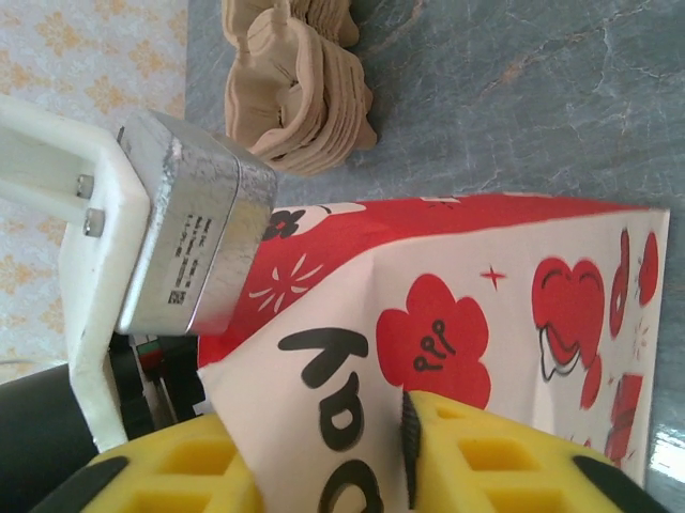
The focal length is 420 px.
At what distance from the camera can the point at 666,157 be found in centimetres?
24.5

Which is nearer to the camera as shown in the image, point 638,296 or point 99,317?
point 99,317

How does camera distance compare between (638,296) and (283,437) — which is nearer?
(283,437)

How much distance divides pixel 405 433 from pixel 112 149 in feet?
0.28

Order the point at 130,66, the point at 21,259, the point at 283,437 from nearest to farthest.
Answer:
the point at 283,437, the point at 21,259, the point at 130,66

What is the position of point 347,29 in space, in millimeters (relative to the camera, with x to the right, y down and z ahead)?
(0, -206, 382)

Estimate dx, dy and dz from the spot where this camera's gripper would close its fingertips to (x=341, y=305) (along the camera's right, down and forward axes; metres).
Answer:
(-0.001, -0.024, -0.003)

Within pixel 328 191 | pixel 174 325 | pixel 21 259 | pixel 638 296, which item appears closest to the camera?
pixel 174 325

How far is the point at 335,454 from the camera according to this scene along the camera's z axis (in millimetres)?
77

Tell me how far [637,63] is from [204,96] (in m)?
0.55

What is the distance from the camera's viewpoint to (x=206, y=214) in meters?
0.08

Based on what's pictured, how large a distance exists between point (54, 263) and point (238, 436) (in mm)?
733

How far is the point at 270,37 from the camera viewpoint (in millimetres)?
336

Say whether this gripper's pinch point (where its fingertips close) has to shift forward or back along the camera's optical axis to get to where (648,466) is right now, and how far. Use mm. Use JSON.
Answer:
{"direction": "forward", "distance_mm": 164}

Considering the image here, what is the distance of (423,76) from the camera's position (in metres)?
0.36

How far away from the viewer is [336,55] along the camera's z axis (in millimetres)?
332

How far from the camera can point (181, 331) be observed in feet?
0.30

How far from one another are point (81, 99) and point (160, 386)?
2.278 ft

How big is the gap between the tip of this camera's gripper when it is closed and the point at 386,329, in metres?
0.02

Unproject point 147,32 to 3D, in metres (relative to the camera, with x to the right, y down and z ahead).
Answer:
(-0.334, -0.369, 0.692)

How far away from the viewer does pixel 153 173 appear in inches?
3.07

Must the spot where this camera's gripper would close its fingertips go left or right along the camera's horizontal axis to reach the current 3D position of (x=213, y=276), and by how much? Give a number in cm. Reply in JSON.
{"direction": "left", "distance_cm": 2.9}

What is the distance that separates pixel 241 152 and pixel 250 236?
0.02 metres

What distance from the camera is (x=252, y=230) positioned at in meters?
0.09

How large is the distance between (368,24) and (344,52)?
3.27 inches

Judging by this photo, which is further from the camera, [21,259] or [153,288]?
[21,259]

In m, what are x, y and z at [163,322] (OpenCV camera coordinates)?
(-0.039, 0.015, 0.088)
